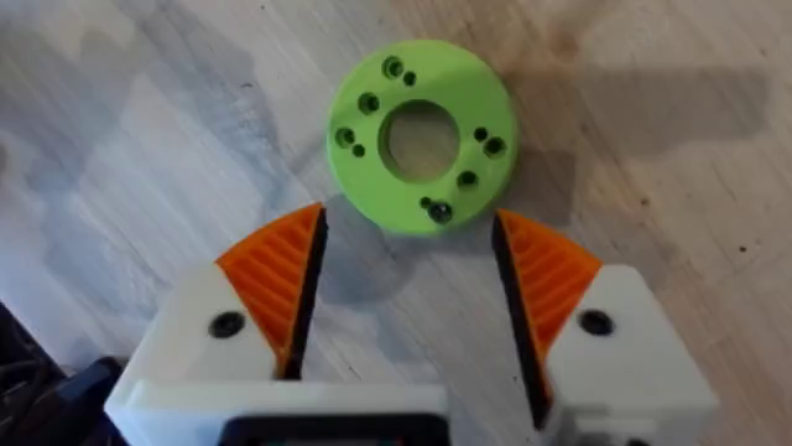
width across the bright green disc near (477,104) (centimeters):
8.5
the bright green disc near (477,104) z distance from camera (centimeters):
19.7
